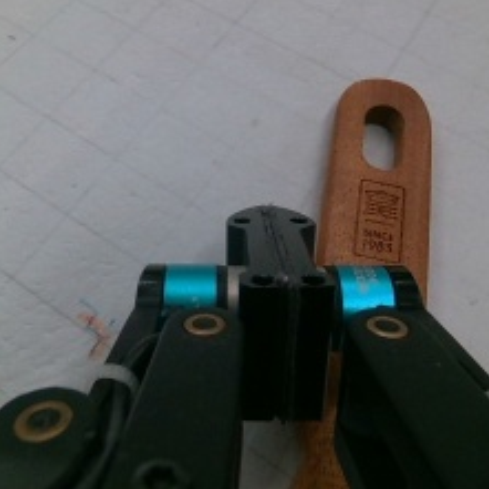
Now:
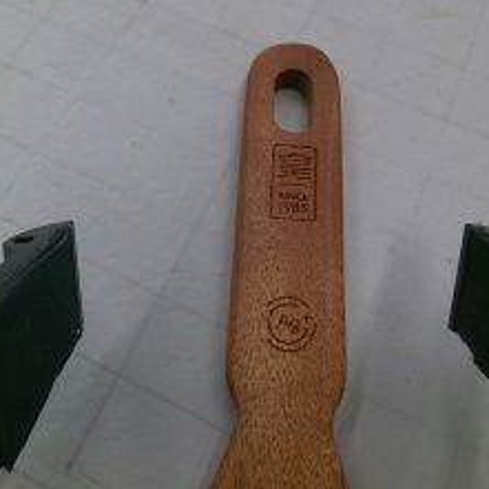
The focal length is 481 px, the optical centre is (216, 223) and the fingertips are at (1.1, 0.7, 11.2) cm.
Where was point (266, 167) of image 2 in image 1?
[352, 201]
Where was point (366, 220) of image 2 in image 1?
[448, 268]
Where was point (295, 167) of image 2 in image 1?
[381, 204]
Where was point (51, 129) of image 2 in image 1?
[134, 138]
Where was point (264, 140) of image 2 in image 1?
[351, 174]
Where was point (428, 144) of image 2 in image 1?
out of view
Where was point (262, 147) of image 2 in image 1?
[348, 180]
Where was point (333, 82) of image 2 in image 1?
[424, 123]
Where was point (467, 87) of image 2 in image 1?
out of view
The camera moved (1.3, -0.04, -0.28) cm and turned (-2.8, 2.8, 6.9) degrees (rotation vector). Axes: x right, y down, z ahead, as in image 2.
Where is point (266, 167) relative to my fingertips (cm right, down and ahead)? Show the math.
Same point in image 1: (352, 201)
Lens distortion: small
Corrected for the turn = (352, 201) rotated by (2.8, -2.8, -6.9) degrees = (323, 163)
Parallax in x = 323 - 266 = 57 px
Pixels from centre = 323 - 216 = 107 px
Depth = (focal length * move right - pixels from centre * move ahead) / parallax = (481 * 1.3 - 107 * (-0.28)) / 57 = (625.3 - (-29.96)) / 57 = 655.26 / 57 = 11.5 cm
Right of the camera = (x - centre x) * depth / focal length = (266 - 216) * 11.5 / 481 = 1.2 cm
Down from the camera = (y - centre y) * depth / focal length = (167 - 223) * 11.5 / 481 = -1.3 cm
From the fingertips = (right, down, depth) - fingertips = (1.2, -1.3, 11.5) - (1.1, 0.7, 11.2) = (0.1, -2.0, 0.3) cm
Would the fingertips close on that exact spot? no
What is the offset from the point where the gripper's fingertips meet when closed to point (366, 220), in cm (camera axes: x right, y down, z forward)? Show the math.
Same point in image 1: (448, 268)
Lens distortion: small
Corrected for the turn = (448, 268) rotated by (2.8, -2.8, -6.9) degrees = (422, 218)
Parallax in x = 422 - 366 = 56 px
Pixels from centre = 422 - 216 = 206 px
Depth = (focal length * move right - pixels from centre * move ahead) / parallax = (481 * 1.3 - 206 * (-0.28)) / 56 = (625.3 - (-57.68)) / 56 = 682.98 / 56 = 12.2 cm
Right of the camera = (x - centre x) * depth / focal length = (366 - 216) * 12.2 / 481 = 3.8 cm
Down from the camera = (y - centre y) * depth / focal length = (220 - 223) * 12.2 / 481 = -0.1 cm
From the fingertips = (right, down, depth) - fingertips = (3.8, -0.1, 12.2) - (1.1, 0.7, 11.2) = (2.7, -0.8, 1.0) cm
Would the fingertips close on that exact spot? maybe
